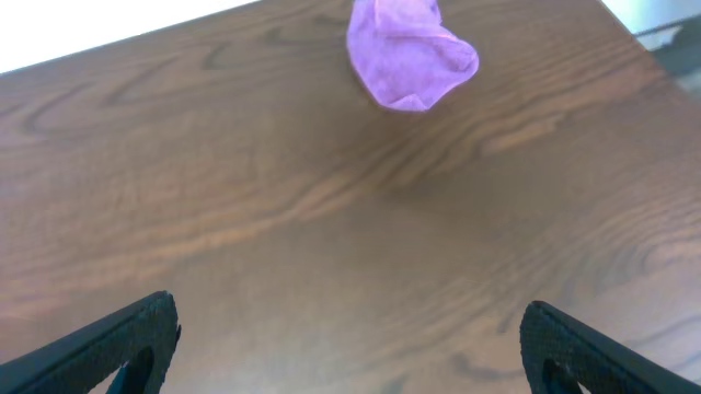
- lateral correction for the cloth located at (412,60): right
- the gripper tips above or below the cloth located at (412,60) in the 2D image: below
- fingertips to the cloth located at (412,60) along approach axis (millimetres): 377
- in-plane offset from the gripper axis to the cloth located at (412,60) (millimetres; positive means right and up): [74, 42]
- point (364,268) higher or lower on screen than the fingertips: higher
